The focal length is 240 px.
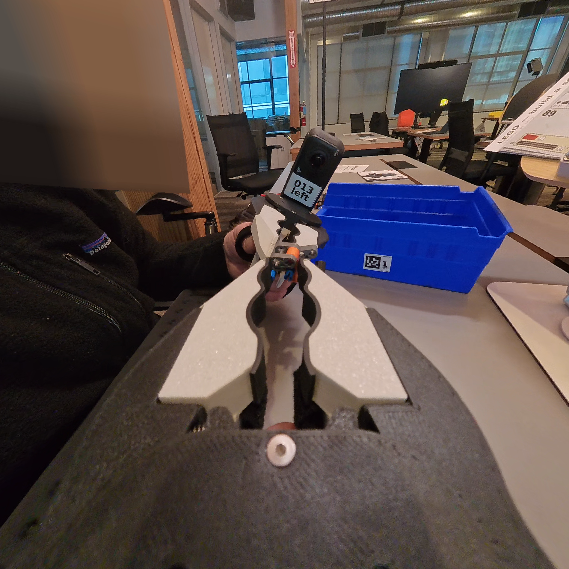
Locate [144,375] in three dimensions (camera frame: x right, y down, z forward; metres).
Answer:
(-0.040, 0.026, 0.068)

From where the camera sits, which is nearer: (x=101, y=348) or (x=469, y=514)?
(x=469, y=514)

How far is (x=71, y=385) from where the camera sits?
0.221m

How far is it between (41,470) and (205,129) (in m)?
4.623

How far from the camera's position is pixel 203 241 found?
372mm

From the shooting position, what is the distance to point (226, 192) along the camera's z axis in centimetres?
426.7

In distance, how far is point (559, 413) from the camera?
0.210 metres

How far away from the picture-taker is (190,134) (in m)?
0.620

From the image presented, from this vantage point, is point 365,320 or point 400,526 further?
point 365,320

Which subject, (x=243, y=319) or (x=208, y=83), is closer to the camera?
(x=243, y=319)

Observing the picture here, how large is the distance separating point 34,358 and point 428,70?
6646 millimetres

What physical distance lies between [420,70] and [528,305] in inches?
250.73

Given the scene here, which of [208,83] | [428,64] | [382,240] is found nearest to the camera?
[382,240]

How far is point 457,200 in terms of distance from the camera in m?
0.452

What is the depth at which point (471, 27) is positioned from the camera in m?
4.907

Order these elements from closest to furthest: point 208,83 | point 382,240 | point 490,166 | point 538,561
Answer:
point 538,561 < point 382,240 < point 490,166 < point 208,83

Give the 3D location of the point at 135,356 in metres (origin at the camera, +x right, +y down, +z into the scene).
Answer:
(-0.167, 0.081, 0.271)

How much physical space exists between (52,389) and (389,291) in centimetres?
40.2

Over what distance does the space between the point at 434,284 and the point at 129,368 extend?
0.413m

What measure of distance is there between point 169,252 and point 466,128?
2691 mm

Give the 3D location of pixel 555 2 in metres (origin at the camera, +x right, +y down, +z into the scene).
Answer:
(5.140, -5.348, 4.544)

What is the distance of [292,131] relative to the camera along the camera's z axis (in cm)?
243.3

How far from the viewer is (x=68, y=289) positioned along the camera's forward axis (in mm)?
233
